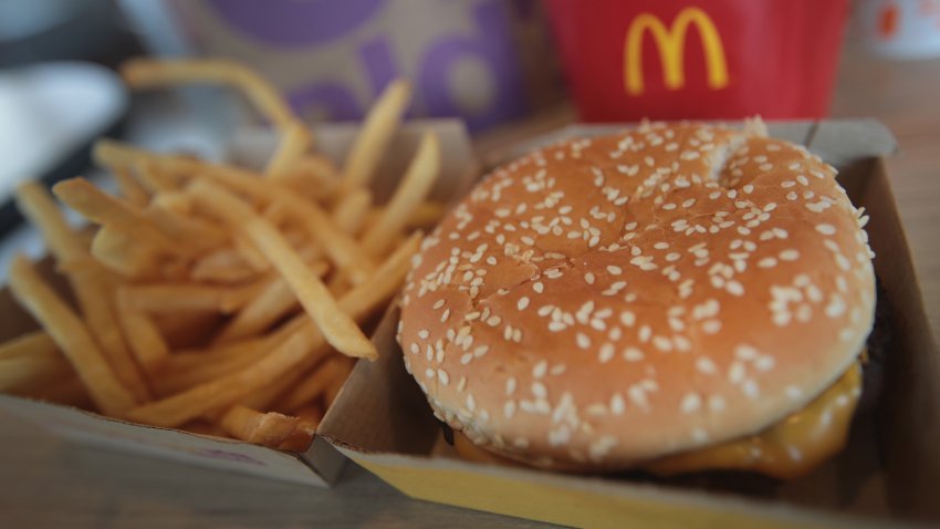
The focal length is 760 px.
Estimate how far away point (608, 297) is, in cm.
16.1
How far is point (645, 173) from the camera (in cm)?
19.0
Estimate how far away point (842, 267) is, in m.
0.151
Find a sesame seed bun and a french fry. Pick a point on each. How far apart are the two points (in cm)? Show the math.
Sesame seed bun: pixel (637, 297), depth ≈ 15.8 cm
French fry: pixel (282, 355), depth ≈ 20.0 cm
Difference in the image plane ≈ 8.6 cm
Depth difference = 20.0 − 15.8 = 4.2 cm
Total distance = √(difference in the image plane² + depth difference²) = √(8.6² + 4.2²) = 9.6 cm
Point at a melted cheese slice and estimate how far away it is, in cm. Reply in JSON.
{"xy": [780, 438], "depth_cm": 14.7}
